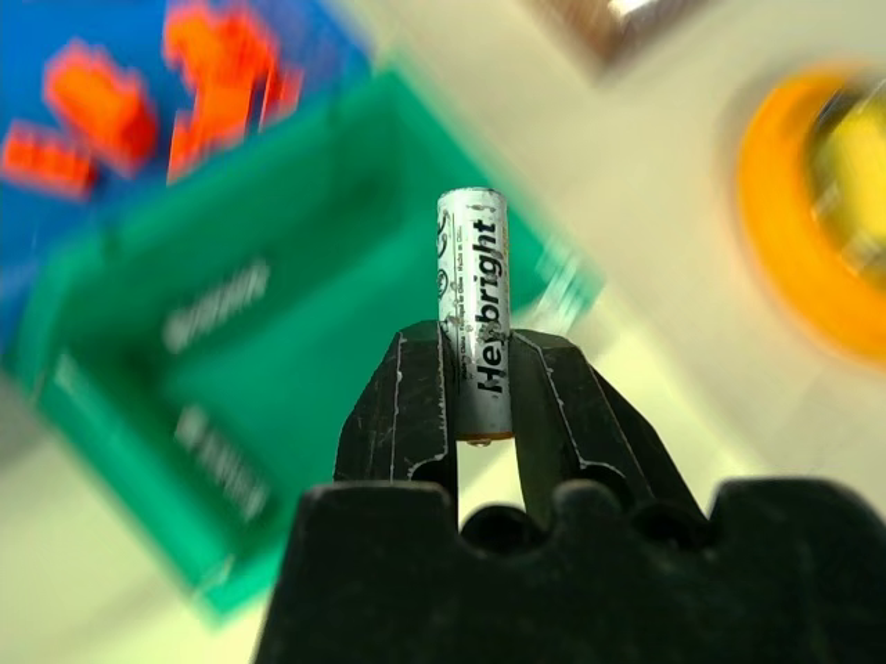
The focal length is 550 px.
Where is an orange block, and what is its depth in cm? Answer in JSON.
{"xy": [42, 159], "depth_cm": 21.6}
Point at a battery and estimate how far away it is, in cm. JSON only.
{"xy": [472, 215], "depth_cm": 11.5}
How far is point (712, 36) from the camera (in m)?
0.333
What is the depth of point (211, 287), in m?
0.217
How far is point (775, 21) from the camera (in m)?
0.351
